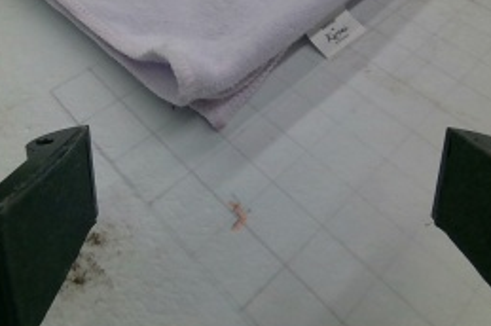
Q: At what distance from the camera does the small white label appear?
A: about 20 centimeters
